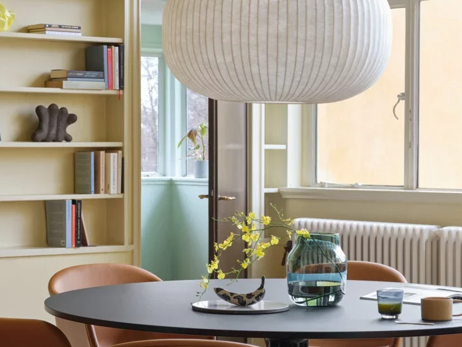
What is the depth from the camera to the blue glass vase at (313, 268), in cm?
402.7
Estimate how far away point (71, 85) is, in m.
6.328
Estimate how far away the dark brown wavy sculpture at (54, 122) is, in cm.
627.7
